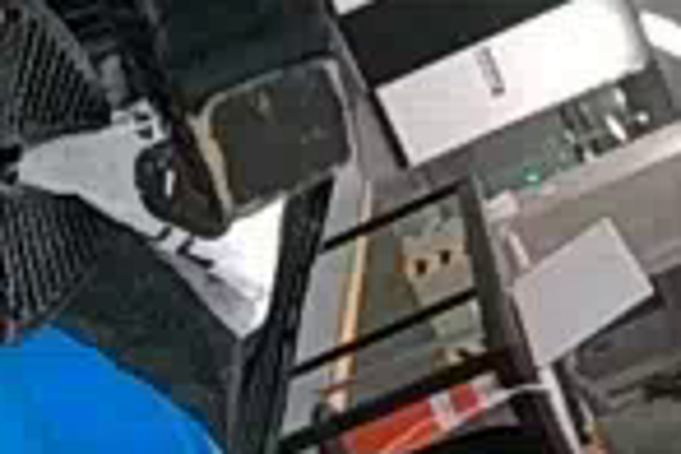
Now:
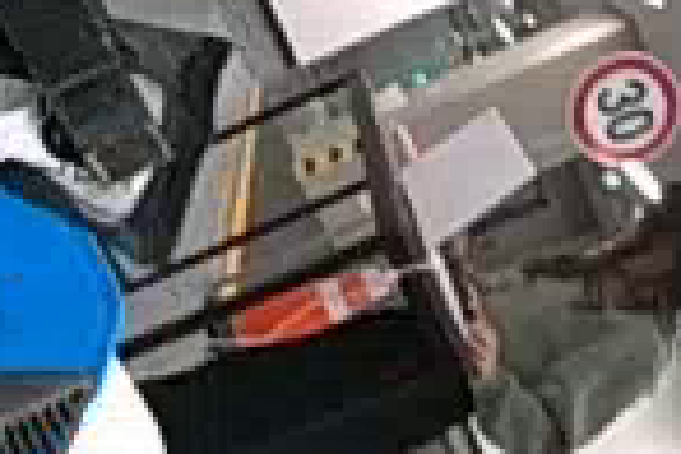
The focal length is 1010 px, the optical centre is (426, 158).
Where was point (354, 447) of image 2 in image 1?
out of view
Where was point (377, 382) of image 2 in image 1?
out of view
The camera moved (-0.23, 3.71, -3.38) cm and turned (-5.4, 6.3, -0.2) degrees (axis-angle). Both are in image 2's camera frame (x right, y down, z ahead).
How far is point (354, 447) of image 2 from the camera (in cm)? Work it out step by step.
Match in image 1: out of view, so can't triangulate
Depth by eye ≈ 192.6 cm
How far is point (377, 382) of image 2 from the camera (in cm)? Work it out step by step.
Match in image 1: out of view, so can't triangulate
Depth by eye ≈ 195.3 cm
